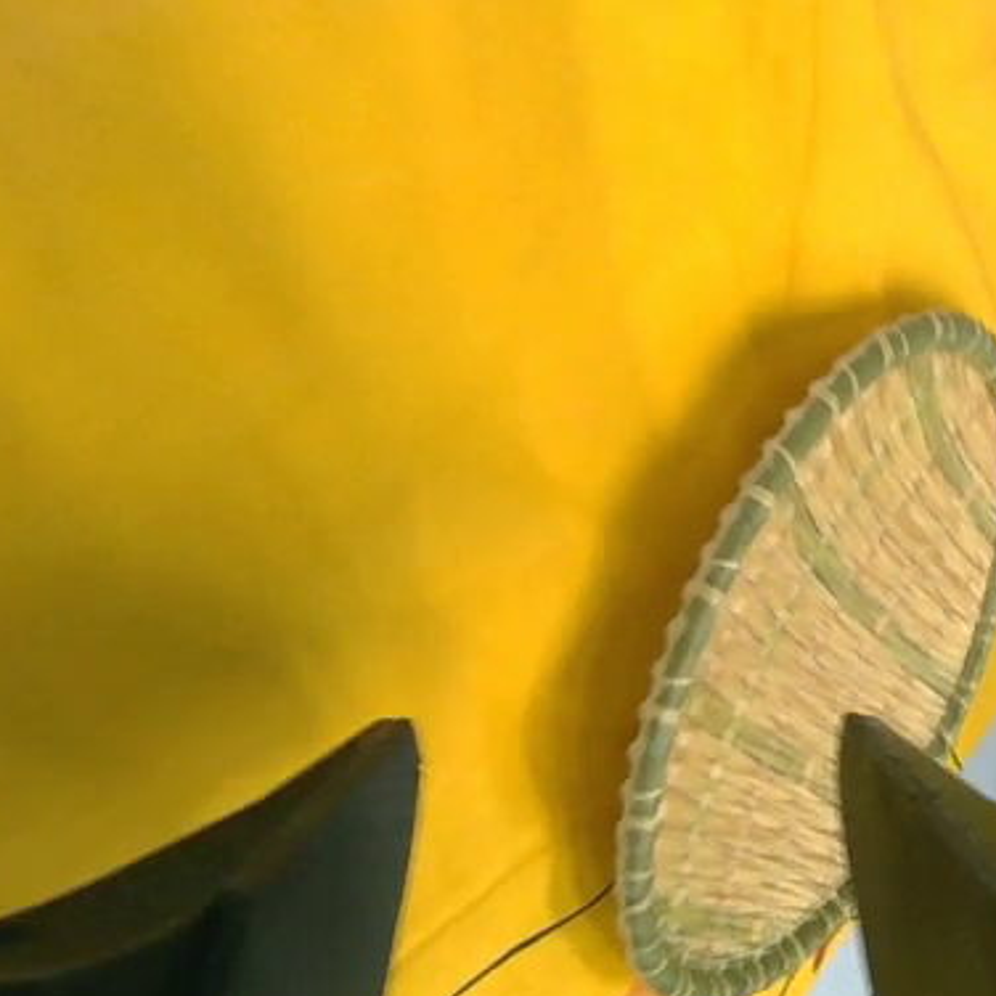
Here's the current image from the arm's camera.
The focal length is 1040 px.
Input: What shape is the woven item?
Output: A long oval
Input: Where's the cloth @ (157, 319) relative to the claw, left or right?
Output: left
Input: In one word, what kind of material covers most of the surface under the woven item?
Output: Cloth
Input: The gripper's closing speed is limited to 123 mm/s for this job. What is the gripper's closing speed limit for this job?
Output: 123 mm/s
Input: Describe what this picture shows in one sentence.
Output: A shallow woven basket with a green rim lies on a yellow cloth, with two dark gripper fingers reaching in from the bottom of the view.
